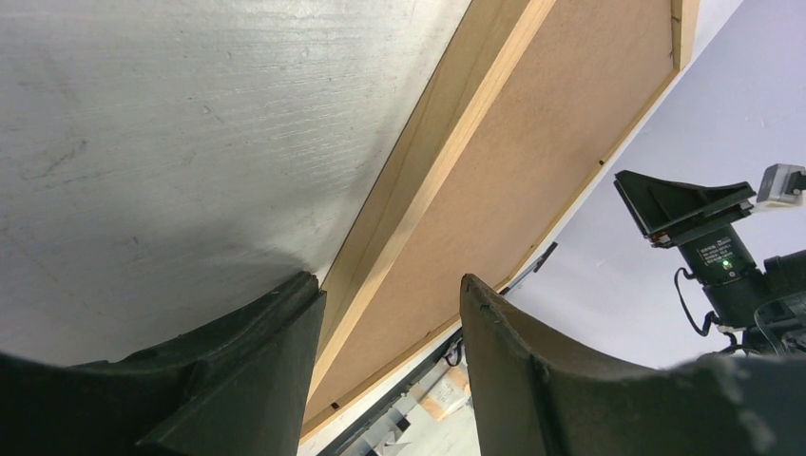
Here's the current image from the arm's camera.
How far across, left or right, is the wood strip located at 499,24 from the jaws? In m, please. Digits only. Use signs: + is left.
-0.032
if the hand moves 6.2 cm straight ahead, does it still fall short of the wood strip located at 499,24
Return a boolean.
false
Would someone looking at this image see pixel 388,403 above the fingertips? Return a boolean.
false
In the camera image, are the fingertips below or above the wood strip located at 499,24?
below
